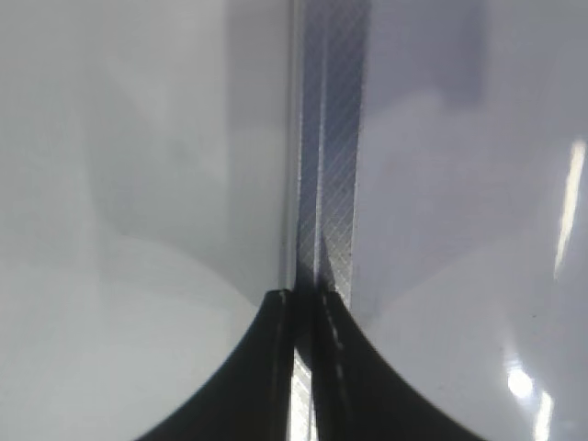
Seen from the camera, the frame rail at (331, 165) lies at a depth of 10.4 centimeters.
The estimated distance from the point at (231, 139) to the frame rail at (331, 165) is 2.6 centimeters.
The depth of the point at (107, 54) is 10.1 centimeters.
The point at (118, 373) has a depth from the camera of 12.0 centimeters.
The camera sees the point at (331, 164) at a depth of 10.4 centimeters.
The distance separating the point at (107, 54) and the point at (118, 373) is roughly 8.0 centimeters.
A straight line from the point at (337, 232) to the point at (568, 77) would be 7.6 centimeters long.
